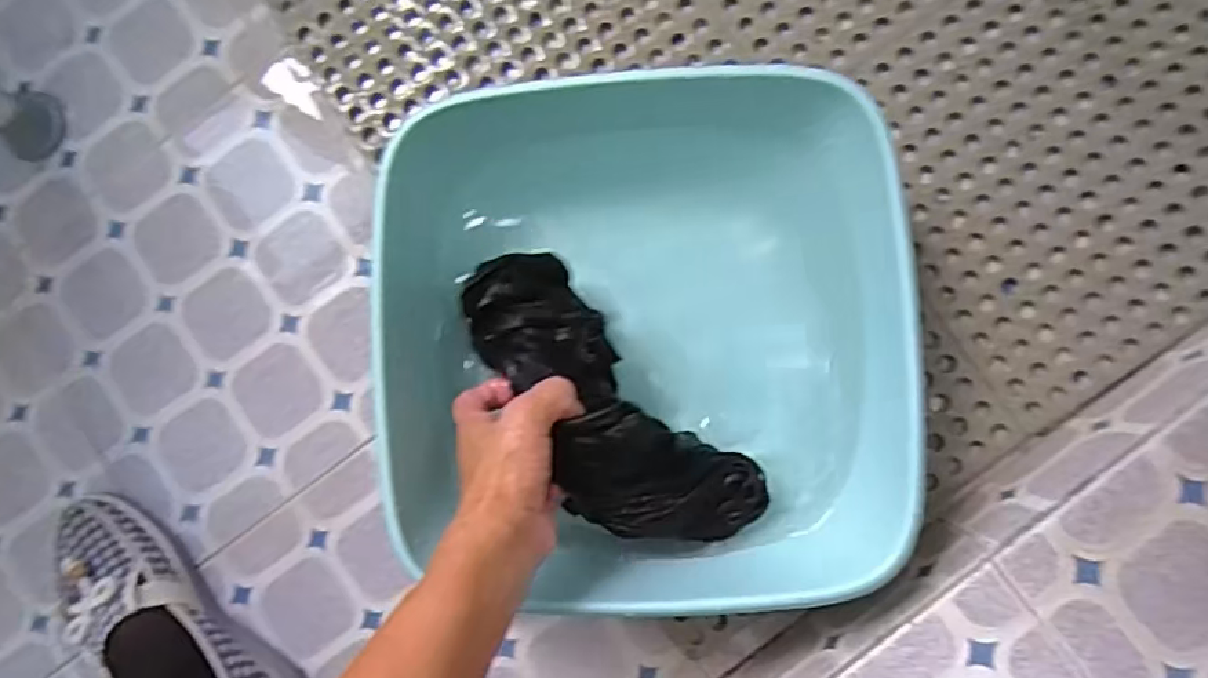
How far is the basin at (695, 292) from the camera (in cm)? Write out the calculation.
Opposite edges: (371, 341), (922, 341)
Physical size: about 36.7 cm
Size in pixels = 922 - 371 = 551 px
Focal length: about 770 px
Distance = focal length * physical size / size in pixels = 770 * 36.7 / 551 = 51.3 cm
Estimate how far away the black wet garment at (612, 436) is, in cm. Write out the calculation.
Opposite edges: (465, 280), (720, 540)
Physical size: about 22.7 cm
Size in pixels = sqrt((720 - 465)^2 + (540 - 280)^2) = 364 px
Distance = focal length * physical size / size in pixels = 770 * 22.7 / 364 = 48.0 cm
